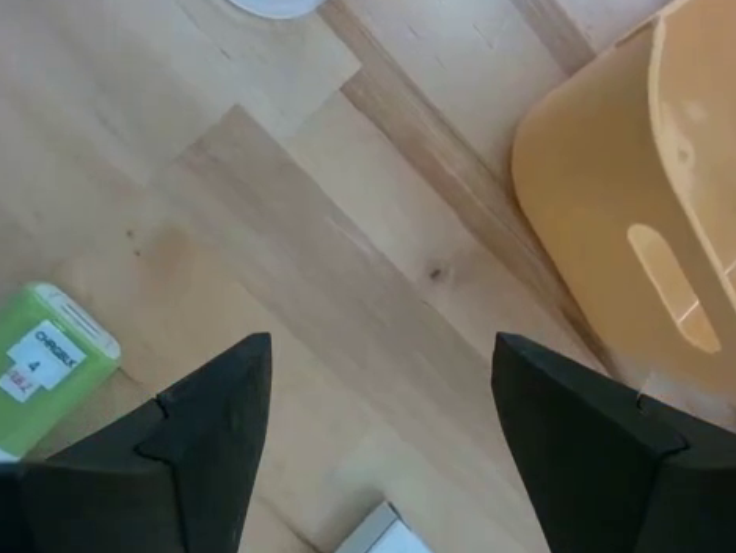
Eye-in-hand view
Point column 623, row 456 and point column 240, row 175: how much farther off is the second one (m)? Answer: about 0.102 m
how far is it point column 240, row 175 to point column 58, row 142
Measure in m. Answer: about 0.055 m
0.066 m: is point column 58, row 142 farther than that from the camera? Answer yes or no. Answer: yes
